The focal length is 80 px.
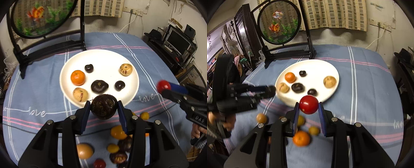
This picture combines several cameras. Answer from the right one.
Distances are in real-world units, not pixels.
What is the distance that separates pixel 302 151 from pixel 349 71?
1.105 ft

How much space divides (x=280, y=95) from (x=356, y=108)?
0.853 ft

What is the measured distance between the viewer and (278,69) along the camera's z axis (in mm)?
440

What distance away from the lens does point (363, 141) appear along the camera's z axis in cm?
4.0

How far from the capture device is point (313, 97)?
0.406 feet

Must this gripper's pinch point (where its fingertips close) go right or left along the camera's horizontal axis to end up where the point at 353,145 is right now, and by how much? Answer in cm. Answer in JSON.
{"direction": "right", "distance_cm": 3.7}

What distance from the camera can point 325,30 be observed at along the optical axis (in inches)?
32.46

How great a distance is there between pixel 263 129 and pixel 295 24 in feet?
1.440

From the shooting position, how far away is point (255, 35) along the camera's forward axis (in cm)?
108.0

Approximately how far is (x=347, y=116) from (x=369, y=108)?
79 millimetres

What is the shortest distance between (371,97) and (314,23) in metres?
0.884

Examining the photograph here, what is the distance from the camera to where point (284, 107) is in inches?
10.64

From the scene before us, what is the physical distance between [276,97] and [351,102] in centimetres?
28.2

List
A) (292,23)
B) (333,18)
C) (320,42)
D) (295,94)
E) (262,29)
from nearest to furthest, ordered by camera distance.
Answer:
(295,94) < (292,23) < (262,29) < (333,18) < (320,42)

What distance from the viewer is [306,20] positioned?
0.962 feet

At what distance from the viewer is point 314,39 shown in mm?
976

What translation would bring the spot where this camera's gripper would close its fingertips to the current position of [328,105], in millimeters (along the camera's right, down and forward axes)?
(58, 31, 113)

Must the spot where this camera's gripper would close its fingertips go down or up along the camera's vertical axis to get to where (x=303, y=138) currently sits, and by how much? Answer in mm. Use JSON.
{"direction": "down", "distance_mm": 97}

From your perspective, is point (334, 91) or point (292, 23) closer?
point (334, 91)

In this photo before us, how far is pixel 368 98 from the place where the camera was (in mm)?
209

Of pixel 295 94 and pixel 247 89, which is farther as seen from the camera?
pixel 295 94

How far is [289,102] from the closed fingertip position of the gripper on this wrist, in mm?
138

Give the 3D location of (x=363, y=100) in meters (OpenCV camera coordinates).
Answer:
(0.175, 0.051, 0.213)

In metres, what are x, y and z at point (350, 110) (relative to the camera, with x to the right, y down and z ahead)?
(0.123, 0.079, 0.207)

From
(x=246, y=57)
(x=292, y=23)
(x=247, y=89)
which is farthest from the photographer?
(x=246, y=57)

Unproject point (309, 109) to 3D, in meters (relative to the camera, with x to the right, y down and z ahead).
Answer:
(0.000, 0.038, 0.114)

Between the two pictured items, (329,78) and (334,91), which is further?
(329,78)
